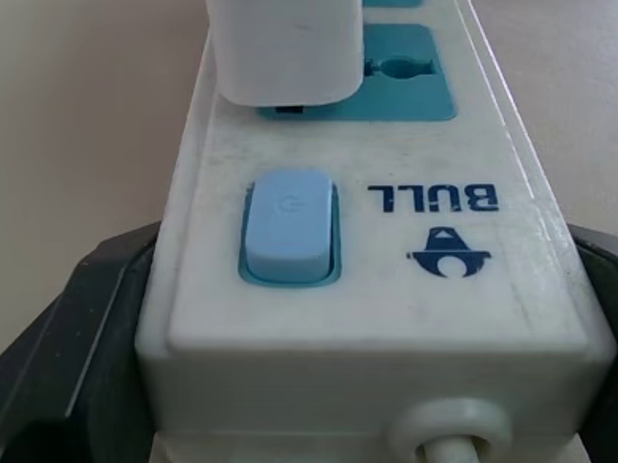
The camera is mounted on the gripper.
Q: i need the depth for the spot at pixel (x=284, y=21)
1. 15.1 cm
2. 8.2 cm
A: 2. 8.2 cm
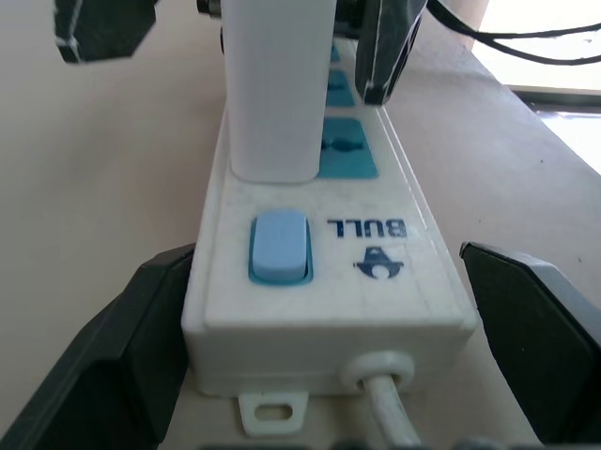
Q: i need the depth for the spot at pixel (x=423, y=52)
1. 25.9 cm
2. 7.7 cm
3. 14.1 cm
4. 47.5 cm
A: 1. 25.9 cm
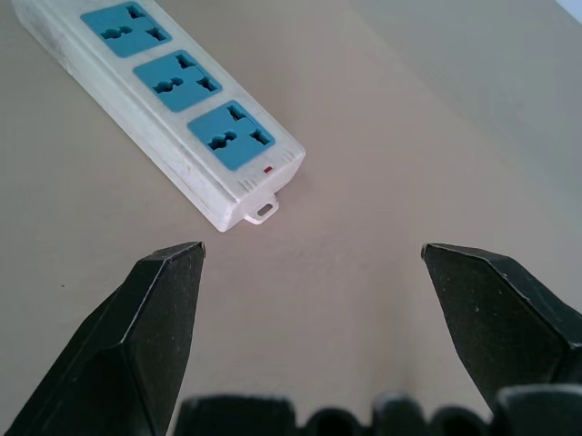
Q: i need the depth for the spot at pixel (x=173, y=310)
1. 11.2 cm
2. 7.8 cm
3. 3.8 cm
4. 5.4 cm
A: 2. 7.8 cm
